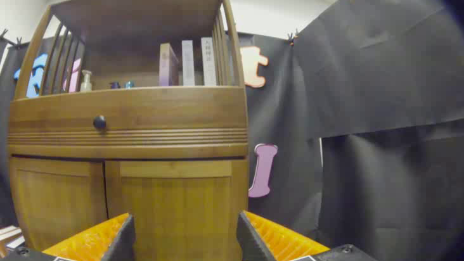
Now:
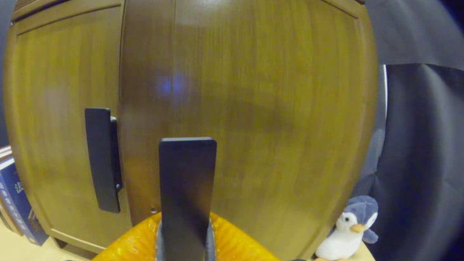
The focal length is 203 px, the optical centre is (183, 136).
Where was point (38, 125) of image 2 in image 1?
[44, 233]
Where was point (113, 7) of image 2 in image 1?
[81, 179]
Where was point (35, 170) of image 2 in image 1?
hidden
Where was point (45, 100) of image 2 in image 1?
[48, 222]
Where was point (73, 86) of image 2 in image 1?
[66, 220]
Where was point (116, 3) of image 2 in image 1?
[83, 177]
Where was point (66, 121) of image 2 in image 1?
[64, 236]
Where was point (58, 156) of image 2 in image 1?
hidden
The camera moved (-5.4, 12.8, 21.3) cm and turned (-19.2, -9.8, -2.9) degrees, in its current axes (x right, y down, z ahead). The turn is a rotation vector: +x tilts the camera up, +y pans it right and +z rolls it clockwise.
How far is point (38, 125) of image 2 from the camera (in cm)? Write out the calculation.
Same point in image 1: (44, 233)
Lens distortion: too large to triangulate
Depth by eye ≈ 24.4 cm
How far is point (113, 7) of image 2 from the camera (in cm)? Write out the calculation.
Same point in image 1: (81, 179)
Lens distortion: too large to triangulate
Depth by eye ≈ 17.9 cm
